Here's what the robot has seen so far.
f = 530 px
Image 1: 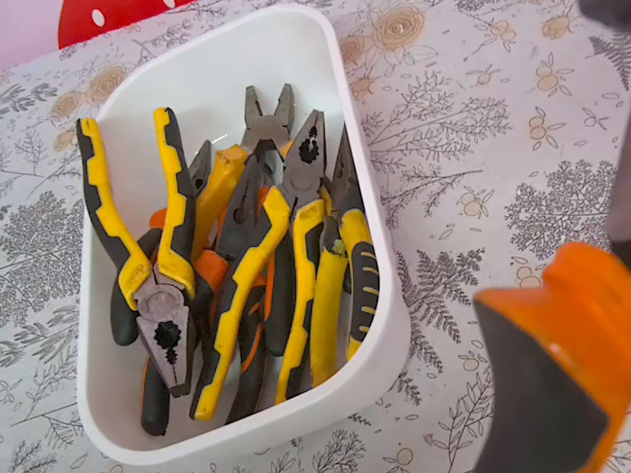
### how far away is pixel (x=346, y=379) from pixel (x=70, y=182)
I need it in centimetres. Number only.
32

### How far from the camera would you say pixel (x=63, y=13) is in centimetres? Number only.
56

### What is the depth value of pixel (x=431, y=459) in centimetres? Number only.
24

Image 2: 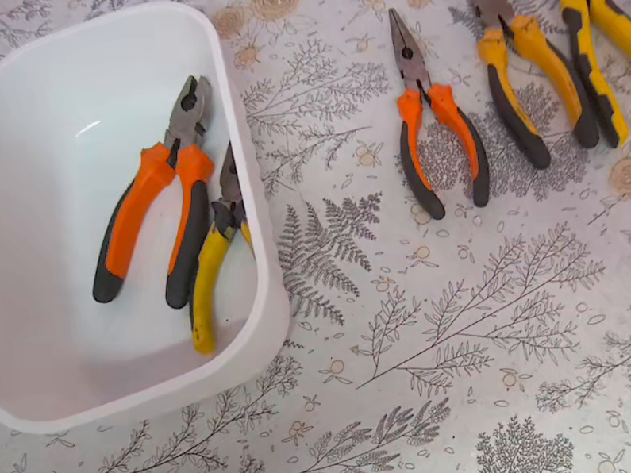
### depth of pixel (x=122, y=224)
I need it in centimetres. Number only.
39

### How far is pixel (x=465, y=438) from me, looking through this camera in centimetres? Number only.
28

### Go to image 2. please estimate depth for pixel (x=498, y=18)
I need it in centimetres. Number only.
36

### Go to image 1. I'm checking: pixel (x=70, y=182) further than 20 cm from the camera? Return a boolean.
true

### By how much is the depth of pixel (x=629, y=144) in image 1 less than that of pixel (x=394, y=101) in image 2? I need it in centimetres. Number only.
32

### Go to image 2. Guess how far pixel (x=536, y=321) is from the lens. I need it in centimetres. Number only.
29

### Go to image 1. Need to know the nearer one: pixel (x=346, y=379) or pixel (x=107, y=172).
pixel (x=346, y=379)

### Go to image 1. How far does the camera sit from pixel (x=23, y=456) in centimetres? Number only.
36

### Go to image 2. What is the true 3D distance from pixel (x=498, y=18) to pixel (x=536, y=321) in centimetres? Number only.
20

